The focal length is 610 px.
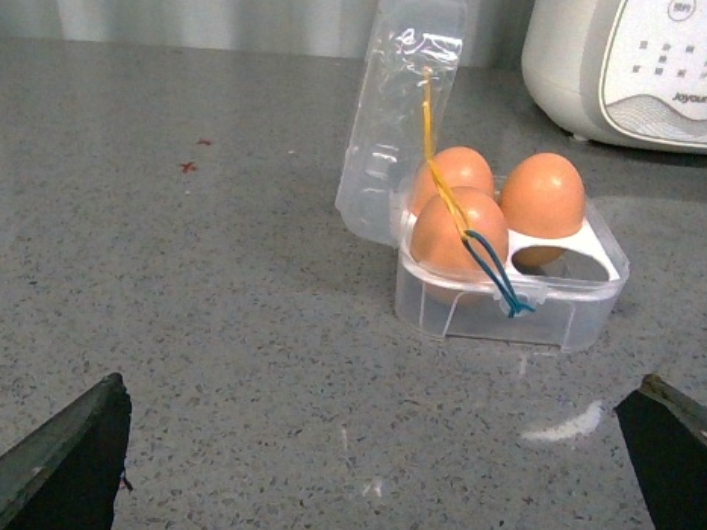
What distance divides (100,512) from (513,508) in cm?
14.8

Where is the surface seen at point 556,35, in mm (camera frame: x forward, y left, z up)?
(484, -159, 181)

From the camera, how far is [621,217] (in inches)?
15.63

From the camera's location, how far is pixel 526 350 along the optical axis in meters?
0.268

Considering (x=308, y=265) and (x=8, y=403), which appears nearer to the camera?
(x=8, y=403)

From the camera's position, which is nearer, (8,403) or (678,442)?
(678,442)

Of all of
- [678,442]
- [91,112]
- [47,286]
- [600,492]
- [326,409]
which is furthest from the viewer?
[91,112]

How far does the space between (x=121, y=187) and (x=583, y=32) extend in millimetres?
348

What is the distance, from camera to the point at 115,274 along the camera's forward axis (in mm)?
294

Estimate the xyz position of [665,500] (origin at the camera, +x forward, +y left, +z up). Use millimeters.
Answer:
(92, -47, -35)

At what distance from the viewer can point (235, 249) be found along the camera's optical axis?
1.058ft

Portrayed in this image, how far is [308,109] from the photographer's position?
54.0cm

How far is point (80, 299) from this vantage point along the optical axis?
27.5cm

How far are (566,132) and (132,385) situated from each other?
0.437m

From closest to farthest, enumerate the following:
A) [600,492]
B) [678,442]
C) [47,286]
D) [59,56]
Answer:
[678,442], [600,492], [47,286], [59,56]

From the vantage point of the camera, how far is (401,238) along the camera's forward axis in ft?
0.904

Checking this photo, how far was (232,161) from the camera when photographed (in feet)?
1.403

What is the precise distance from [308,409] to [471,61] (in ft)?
1.936

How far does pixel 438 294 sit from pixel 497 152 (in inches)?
10.09

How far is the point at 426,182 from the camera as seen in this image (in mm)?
281

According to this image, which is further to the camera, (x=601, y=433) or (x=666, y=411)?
(x=601, y=433)

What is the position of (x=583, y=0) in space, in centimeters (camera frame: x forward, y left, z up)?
(45.0, -16.8, 19.3)

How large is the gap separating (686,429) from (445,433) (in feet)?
0.465
